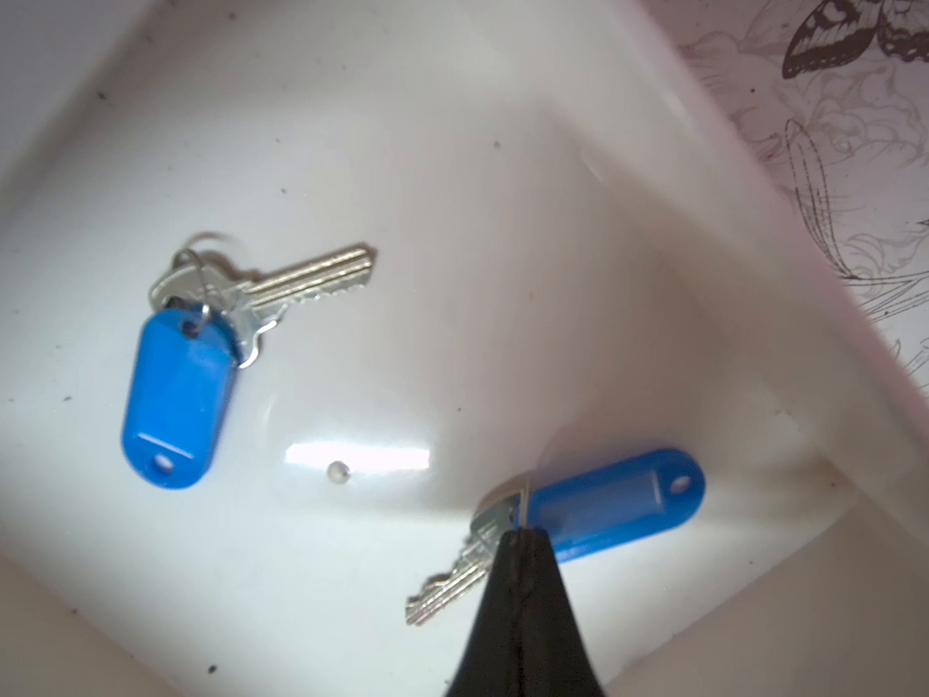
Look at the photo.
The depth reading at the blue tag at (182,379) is 101 mm.
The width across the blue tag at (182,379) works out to 22 mm.
